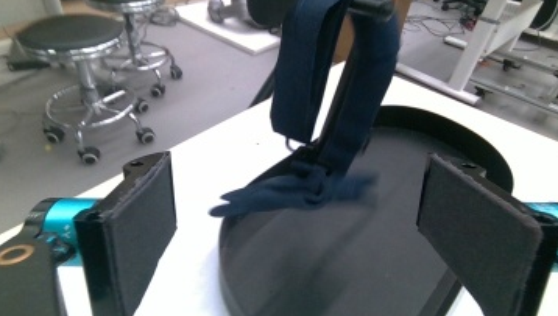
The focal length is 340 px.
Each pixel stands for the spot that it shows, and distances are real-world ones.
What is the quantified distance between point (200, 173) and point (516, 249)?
0.893 ft

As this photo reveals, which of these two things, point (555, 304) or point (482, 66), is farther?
point (482, 66)

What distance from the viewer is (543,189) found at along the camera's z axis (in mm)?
357

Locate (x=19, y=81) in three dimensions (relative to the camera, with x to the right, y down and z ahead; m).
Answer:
(-1.232, -0.363, 1.537)

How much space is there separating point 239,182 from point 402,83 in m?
0.345

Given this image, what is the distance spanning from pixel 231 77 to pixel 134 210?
1770 millimetres

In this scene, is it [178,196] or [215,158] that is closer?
[178,196]

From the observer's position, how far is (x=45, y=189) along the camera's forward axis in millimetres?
1065

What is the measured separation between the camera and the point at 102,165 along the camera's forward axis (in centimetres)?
117.3

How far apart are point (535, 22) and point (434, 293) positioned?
3.204 m

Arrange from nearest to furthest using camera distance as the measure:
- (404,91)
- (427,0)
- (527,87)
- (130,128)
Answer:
(404,91) → (130,128) → (527,87) → (427,0)

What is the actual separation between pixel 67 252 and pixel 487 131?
492 millimetres

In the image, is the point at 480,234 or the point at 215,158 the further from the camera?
the point at 215,158

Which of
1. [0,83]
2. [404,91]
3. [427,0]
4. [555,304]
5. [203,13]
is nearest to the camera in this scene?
[555,304]

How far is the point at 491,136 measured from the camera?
0.439 metres

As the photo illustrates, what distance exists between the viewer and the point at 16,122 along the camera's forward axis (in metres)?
1.305

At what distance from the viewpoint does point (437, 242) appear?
9.8cm

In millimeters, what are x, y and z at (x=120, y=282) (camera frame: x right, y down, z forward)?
(-33, 26, 69)

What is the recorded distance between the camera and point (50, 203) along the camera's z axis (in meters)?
0.078

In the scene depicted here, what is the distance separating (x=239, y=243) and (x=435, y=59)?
2.318 meters

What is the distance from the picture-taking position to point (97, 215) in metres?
0.065

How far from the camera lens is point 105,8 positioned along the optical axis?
1265 mm

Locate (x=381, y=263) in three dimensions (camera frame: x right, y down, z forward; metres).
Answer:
(0.076, 0.079, 0.255)
